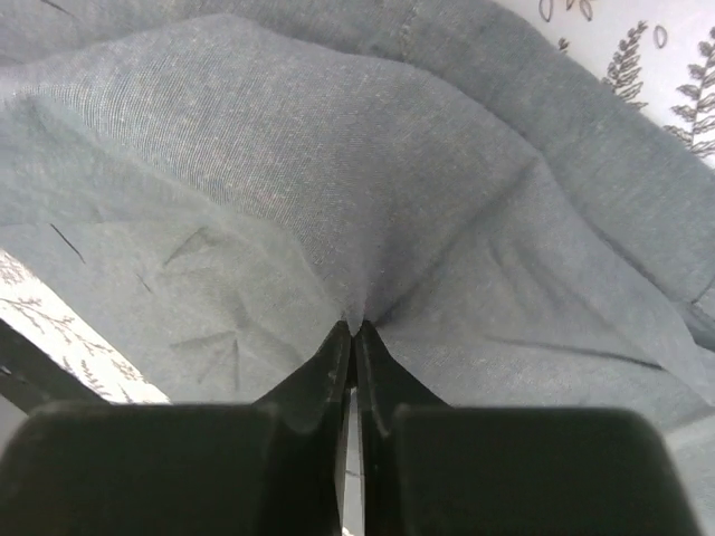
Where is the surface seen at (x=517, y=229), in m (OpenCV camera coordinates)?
(0.048, -0.013, 0.131)

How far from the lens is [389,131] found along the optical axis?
121 mm

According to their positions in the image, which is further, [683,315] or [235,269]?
[235,269]

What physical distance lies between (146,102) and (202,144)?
1.6cm

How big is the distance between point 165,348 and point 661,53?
0.249 meters

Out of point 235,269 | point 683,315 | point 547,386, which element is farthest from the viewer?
point 235,269

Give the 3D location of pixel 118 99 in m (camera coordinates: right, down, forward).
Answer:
(-0.060, -0.044, 0.109)

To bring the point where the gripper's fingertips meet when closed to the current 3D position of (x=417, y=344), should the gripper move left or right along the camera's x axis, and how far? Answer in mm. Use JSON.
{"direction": "right", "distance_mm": 23}

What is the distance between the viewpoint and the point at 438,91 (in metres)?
0.119

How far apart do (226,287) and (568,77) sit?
0.488ft

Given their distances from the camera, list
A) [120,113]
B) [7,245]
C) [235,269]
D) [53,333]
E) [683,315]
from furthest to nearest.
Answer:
1. [53,333]
2. [7,245]
3. [235,269]
4. [683,315]
5. [120,113]

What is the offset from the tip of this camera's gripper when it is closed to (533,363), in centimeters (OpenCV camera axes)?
(6.3, 1.3, 0.5)

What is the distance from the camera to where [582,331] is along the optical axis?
142 mm

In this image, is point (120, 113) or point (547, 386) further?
point (547, 386)

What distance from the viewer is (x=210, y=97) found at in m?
0.112

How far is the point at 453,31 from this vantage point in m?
0.116

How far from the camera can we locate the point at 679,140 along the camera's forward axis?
0.118 m

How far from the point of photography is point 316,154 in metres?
0.120

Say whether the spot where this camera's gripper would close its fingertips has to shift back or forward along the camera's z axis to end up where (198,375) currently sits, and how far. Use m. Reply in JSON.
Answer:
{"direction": "forward", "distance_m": 0.096}

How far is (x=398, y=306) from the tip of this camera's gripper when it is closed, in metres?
0.018

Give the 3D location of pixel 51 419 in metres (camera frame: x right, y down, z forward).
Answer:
(-0.024, 0.011, 0.034)

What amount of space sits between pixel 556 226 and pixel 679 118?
41 mm

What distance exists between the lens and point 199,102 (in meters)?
0.112

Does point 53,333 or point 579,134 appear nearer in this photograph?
point 579,134

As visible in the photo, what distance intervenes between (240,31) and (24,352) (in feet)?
1.104

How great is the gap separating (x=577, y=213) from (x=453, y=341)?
61 millimetres

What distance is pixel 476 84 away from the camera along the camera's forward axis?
0.393ft
